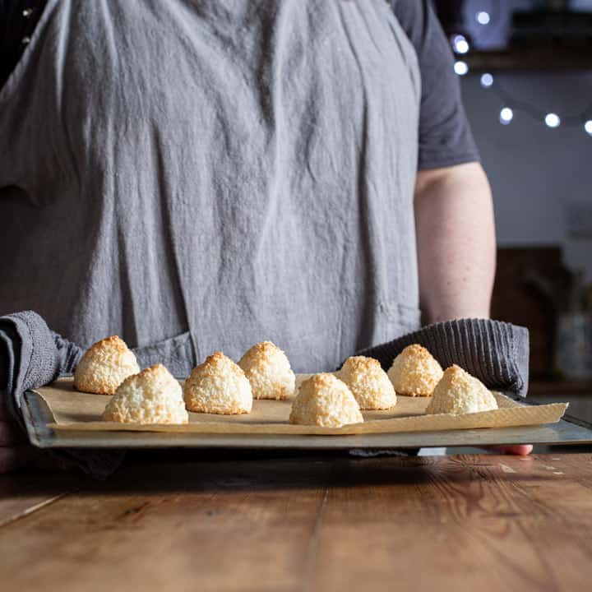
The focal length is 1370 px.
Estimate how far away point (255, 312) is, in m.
1.23
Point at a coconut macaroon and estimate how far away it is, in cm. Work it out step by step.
Location: (148, 399)
Opposite edges: (105, 407), (182, 394)
Apparent span = sqrt((182 - 105)^2 + (407 - 394)^2) = 78 px
Physical span ≈ 5.3 cm
Distance = focal length * physical span / apparent span = 1370 * 5.3 / 78 = 93.1 cm
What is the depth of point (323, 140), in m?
1.28
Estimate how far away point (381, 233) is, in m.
1.28
